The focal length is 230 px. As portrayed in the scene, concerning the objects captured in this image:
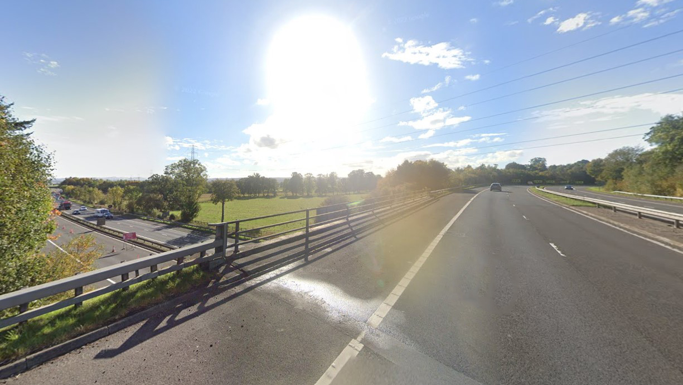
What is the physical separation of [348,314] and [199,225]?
144 feet

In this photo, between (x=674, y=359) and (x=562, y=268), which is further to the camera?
(x=562, y=268)

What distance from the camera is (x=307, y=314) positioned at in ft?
12.6

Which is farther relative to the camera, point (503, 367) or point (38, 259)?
point (38, 259)

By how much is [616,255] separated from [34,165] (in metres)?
20.8

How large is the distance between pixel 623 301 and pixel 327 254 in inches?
251

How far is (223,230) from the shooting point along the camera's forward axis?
18.2 feet

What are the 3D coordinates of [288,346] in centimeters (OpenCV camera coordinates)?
(-71, 207, 304)

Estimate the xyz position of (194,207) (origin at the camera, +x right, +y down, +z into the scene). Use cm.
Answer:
(-2806, 283, 4338)

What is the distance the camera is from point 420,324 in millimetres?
3553

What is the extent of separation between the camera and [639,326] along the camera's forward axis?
3.48 metres

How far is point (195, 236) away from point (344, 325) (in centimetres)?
3631

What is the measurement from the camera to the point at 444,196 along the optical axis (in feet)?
112

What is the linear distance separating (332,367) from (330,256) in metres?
4.18

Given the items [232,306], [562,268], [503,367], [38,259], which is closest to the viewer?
[503,367]

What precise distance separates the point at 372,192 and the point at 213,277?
42.1 m

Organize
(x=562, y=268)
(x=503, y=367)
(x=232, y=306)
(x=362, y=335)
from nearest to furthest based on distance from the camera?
(x=503, y=367), (x=362, y=335), (x=232, y=306), (x=562, y=268)

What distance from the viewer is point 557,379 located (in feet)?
8.23

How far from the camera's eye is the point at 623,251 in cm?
738

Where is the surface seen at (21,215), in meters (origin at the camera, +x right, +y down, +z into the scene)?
(-10.19, 0.72, 7.22)

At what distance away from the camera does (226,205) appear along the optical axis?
2820 inches

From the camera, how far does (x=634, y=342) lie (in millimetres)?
3094

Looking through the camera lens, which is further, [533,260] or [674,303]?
[533,260]
